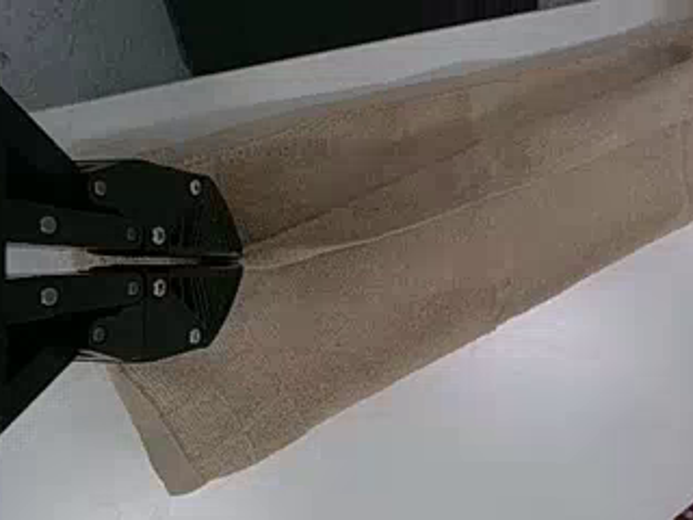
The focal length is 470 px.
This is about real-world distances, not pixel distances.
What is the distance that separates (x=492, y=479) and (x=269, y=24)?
0.60 meters

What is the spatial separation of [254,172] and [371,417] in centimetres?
17.7

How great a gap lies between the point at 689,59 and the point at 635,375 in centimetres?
27.7

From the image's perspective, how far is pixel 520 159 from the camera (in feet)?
0.90

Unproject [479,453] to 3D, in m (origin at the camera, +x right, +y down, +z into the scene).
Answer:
(0.106, 0.155, 0.364)

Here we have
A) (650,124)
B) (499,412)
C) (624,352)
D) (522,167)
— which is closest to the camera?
(522,167)

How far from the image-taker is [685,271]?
0.40 meters

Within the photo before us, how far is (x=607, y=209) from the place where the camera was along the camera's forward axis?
0.32 meters

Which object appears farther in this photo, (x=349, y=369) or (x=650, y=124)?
(x=650, y=124)

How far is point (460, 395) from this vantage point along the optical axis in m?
0.34

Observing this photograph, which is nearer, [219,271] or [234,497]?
[219,271]

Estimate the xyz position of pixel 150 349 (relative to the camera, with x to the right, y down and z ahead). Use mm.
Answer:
(-68, 31, 172)

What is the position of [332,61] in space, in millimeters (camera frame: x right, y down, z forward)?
(-7, -99, 236)

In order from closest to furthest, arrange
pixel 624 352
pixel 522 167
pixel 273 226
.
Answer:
pixel 273 226 → pixel 522 167 → pixel 624 352

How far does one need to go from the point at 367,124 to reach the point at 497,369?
207mm

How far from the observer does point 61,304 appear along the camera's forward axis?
14.2 cm

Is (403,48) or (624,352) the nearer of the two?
(403,48)

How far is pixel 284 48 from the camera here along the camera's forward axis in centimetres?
65.8

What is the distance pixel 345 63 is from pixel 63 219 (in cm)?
15.3

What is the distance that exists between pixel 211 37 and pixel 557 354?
0.56 metres

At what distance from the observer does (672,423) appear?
0.47 metres

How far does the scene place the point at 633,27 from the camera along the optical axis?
0.30 metres

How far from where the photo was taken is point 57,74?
2.811ft
